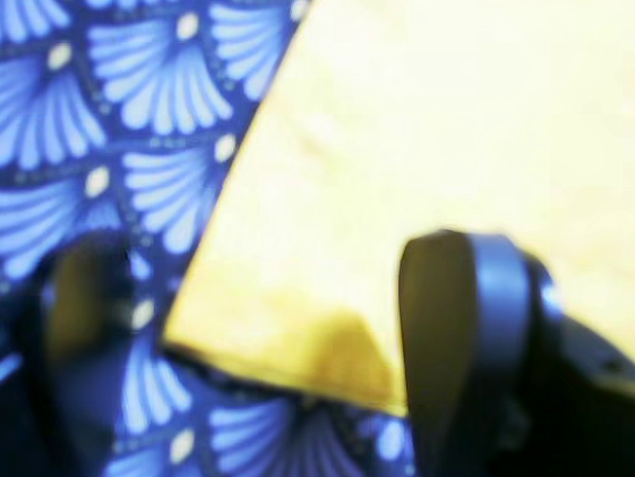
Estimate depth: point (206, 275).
Approximately 11.1 centimeters.
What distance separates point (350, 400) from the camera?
Point (350, 400) sits about 11.4 centimeters away.
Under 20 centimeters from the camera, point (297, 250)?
yes
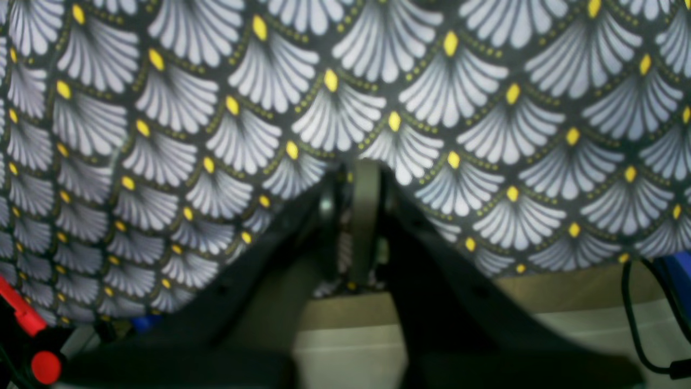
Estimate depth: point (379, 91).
Approximately 9.5 centimeters.
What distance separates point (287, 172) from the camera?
Point (287, 172) sits about 11.1 centimeters away.
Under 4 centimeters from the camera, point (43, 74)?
no
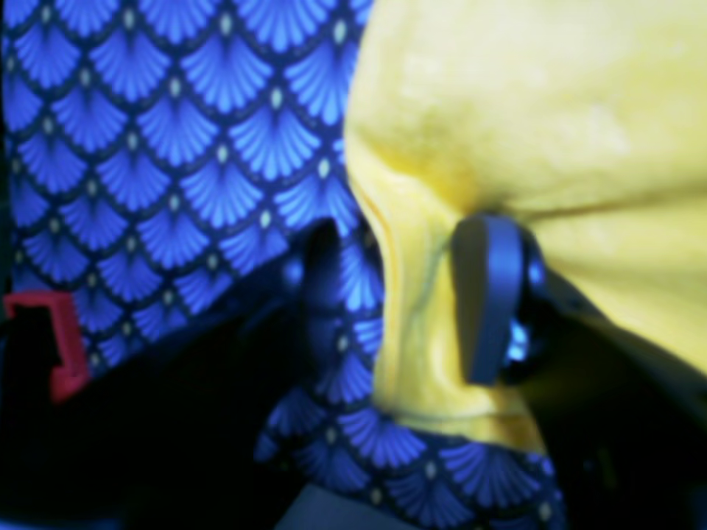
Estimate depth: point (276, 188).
Approximately 13.5 centimeters.
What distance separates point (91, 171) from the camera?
Point (91, 171) sits about 16.1 centimeters away.
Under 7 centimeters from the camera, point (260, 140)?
no
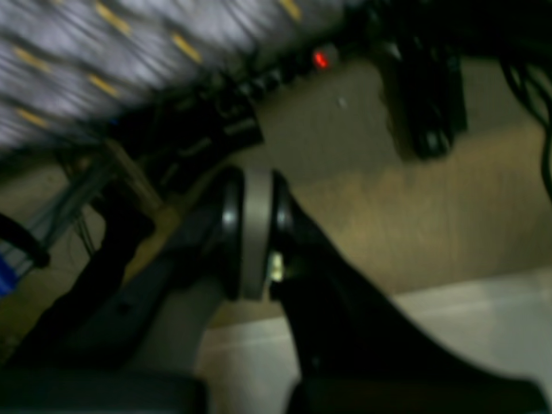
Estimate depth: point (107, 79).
Approximately 12.4 centimeters.
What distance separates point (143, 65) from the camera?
Point (143, 65) sits about 12.0 centimeters away.
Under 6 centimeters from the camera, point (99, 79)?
no
